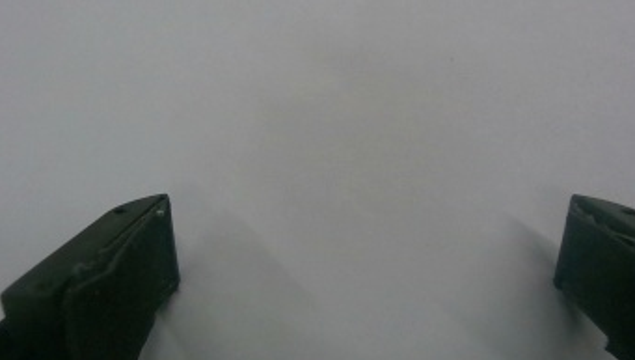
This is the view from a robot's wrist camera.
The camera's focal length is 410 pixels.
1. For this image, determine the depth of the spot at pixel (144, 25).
roughly 14.9cm
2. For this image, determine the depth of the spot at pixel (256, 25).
roughly 14.7cm
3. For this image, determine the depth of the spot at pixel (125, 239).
roughly 7.2cm
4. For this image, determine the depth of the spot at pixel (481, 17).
roughly 14.4cm
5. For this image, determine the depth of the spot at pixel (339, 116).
roughly 13.2cm
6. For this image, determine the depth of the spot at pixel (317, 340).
roughly 10.6cm
